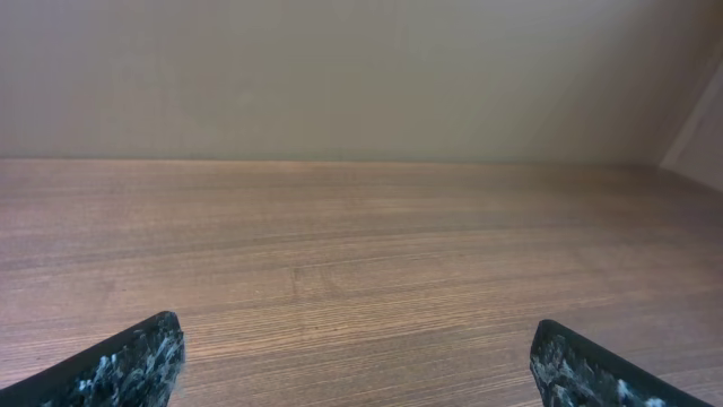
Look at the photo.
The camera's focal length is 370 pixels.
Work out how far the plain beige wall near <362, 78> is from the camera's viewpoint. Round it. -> Approx. 0.60 metres.
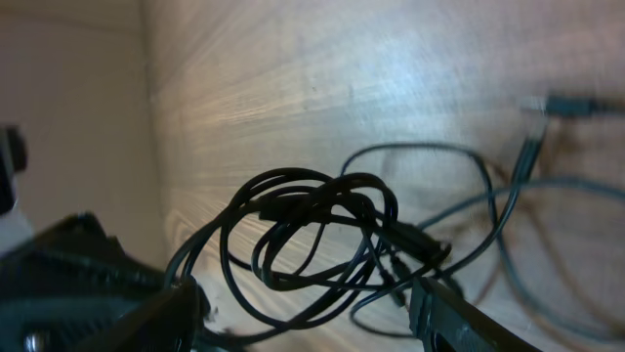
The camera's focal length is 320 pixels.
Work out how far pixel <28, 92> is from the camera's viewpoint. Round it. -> Approx. 0.64 metres.
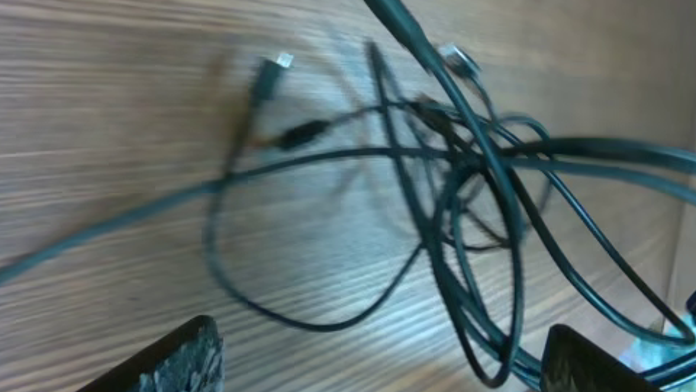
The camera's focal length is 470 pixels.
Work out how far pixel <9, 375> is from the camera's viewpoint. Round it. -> Approx. 0.18 metres.
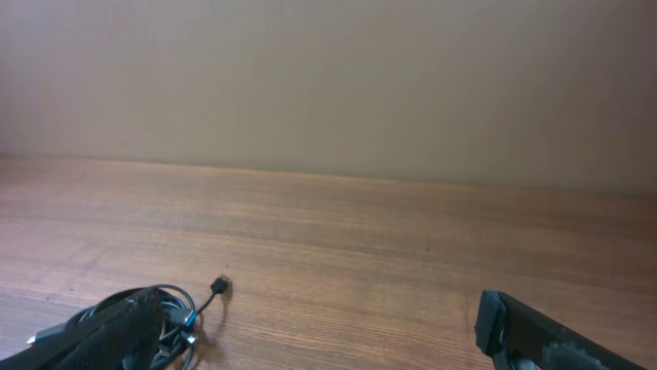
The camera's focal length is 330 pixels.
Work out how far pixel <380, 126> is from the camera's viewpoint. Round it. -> Approx. 0.60 metres.
